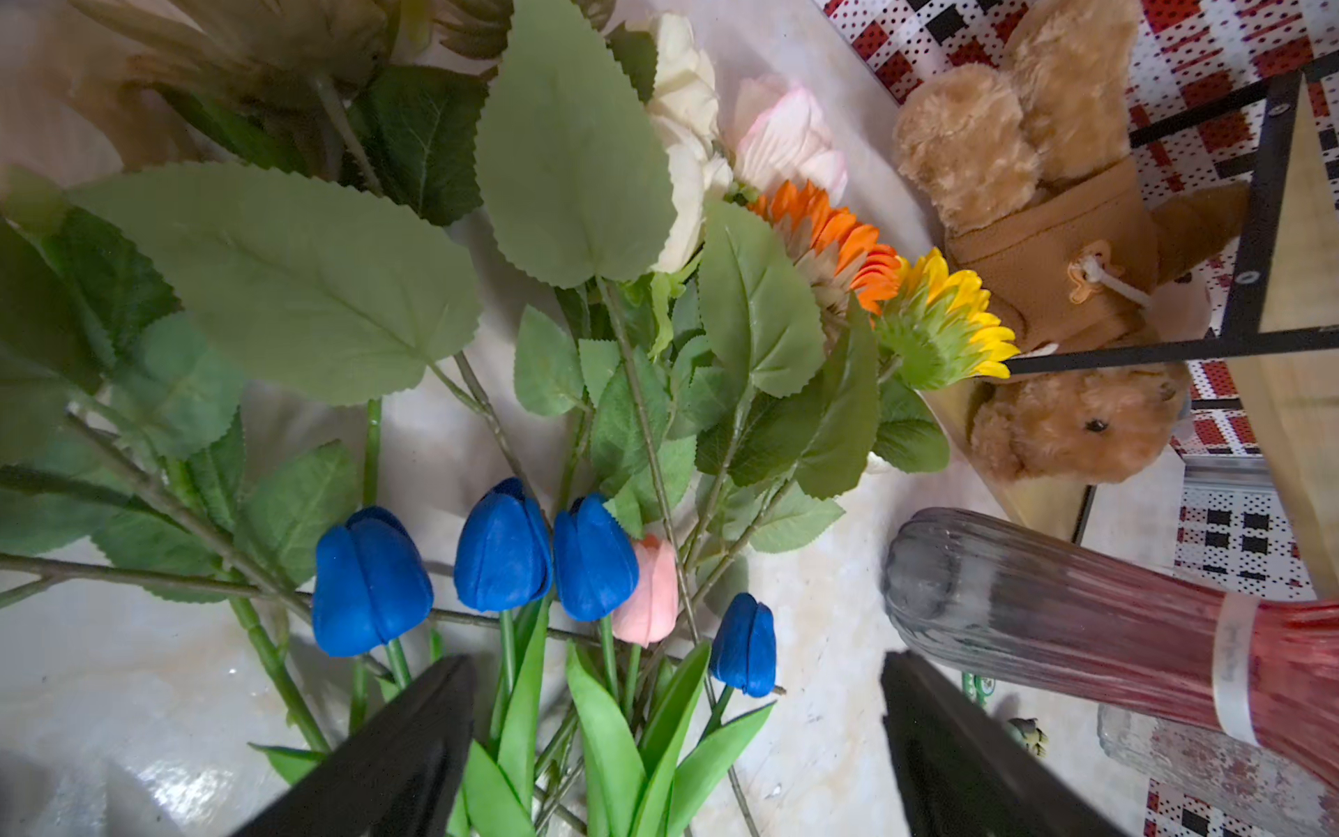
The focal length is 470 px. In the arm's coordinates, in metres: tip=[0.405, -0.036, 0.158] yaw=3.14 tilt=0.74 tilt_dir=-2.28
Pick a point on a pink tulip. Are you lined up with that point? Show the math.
Pink tulip: pixel (644, 620)
Spot straight below the gripper: (546, 571)
Gap right in the image: about 0.045 m
Gap up in the image: about -0.027 m
Image right, in the arm's axes = (cos(yaw), sin(yaw)) = (cos(3.14), sin(3.14)) = (-1.000, 0.002)
Image up, in the arm's axes = (-sin(yaw), cos(yaw)) = (-0.002, -1.000)
Move = gap right * image right + gap up * image up = 0.045 * (-1.000, 0.002) + (-0.027) * (-0.002, -1.000) = (-0.045, 0.027) m
Target = tip + move = (0.405, -0.036) + (-0.045, 0.027) = (0.360, -0.009) m
Length of the move = sqrt((-0.045)^2 + 0.027^2) = 0.052 m
Lined up (within 0.02 m)? 0.052 >= 0.02, so no
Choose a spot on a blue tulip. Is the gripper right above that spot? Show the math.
Blue tulip: pixel (374, 588)
Spot straight below the gripper: (546, 571)
Gap right in the image: about -0.055 m
Gap up in the image: about 0.002 m
Image right, in the arm's axes = (cos(yaw), sin(yaw)) = (cos(3.14), sin(3.14)) = (-1.000, 0.002)
Image up, in the arm's axes = (-sin(yaw), cos(yaw)) = (-0.002, -1.000)
Move = gap right * image right + gap up * image up = -0.055 * (-1.000, 0.002) + 0.002 * (-0.002, -1.000) = (0.055, -0.002) m
Target = tip + move = (0.405, -0.036) + (0.055, -0.002) = (0.460, -0.038) m
Length of the move = sqrt(0.055^2 + (-0.002)^2) = 0.055 m
Lined up (within 0.02 m)? 0.055 >= 0.02, so no
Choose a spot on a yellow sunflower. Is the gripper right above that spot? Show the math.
Yellow sunflower: pixel (936, 326)
Spot straight below the gripper: (546, 571)
Gap right in the image: about 0.197 m
Gap up in the image: about 0.103 m
Image right, in the arm's axes = (cos(yaw), sin(yaw)) = (cos(3.14), sin(3.14)) = (-1.000, 0.002)
Image up, in the arm's axes = (-sin(yaw), cos(yaw)) = (-0.002, -1.000)
Move = gap right * image right + gap up * image up = 0.197 * (-1.000, 0.002) + 0.103 * (-0.002, -1.000) = (-0.197, -0.103) m
Target = tip + move = (0.405, -0.036) + (-0.197, -0.103) = (0.208, -0.139) m
Length of the move = sqrt((-0.197)^2 + (-0.103)^2) = 0.222 m
Lined up (within 0.02 m)? 0.222 >= 0.02, so no
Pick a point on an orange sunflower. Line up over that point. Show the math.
Orange sunflower: pixel (834, 248)
Spot straight below the gripper: (546, 571)
Gap right in the image: about 0.131 m
Gap up in the image: about 0.133 m
Image right, in the arm's axes = (cos(yaw), sin(yaw)) = (cos(3.14), sin(3.14)) = (-1.000, 0.002)
Image up, in the arm's axes = (-sin(yaw), cos(yaw)) = (-0.002, -1.000)
Move = gap right * image right + gap up * image up = 0.131 * (-1.000, 0.002) + 0.133 * (-0.002, -1.000) = (-0.131, -0.133) m
Target = tip + move = (0.405, -0.036) + (-0.131, -0.133) = (0.274, -0.169) m
Length of the move = sqrt((-0.131)^2 + (-0.133)^2) = 0.187 m
Lined up before moving (within 0.02 m)? 0.187 >= 0.02, so no
